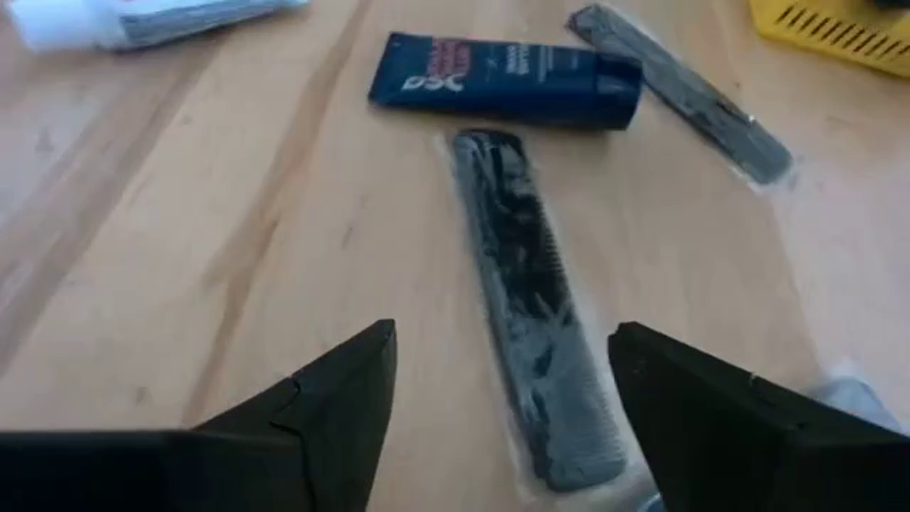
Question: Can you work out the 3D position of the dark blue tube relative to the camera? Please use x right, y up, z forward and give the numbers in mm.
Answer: [15, 68, 174]

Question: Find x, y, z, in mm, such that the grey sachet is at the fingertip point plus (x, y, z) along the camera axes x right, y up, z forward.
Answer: [98, 99, 112]

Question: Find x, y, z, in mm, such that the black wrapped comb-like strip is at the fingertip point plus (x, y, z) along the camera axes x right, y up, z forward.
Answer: [10, -6, 32]

